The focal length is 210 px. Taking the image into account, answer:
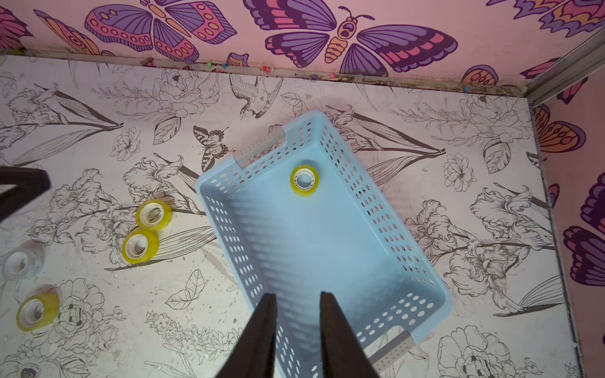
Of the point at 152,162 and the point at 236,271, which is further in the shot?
the point at 152,162

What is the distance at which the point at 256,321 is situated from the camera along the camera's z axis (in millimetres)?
76

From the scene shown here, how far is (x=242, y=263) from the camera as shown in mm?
292

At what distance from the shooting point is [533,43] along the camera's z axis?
336mm

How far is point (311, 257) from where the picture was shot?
34.3cm

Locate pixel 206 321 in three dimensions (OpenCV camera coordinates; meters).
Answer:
(-0.138, 0.192, 0.323)

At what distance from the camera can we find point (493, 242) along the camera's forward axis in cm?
34.2

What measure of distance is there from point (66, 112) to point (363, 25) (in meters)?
0.59

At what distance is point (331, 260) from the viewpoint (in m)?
0.34

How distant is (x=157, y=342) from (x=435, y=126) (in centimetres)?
57.3

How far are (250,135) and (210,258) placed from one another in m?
0.21

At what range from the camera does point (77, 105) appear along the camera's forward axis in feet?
1.41

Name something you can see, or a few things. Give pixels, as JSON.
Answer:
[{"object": "blue basket", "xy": [235, 242]}]

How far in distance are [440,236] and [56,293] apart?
62.5 cm

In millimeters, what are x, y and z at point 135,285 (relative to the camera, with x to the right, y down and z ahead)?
(-259, 149, 339)

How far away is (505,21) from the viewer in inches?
12.31

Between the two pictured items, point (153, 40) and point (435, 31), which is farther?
point (153, 40)
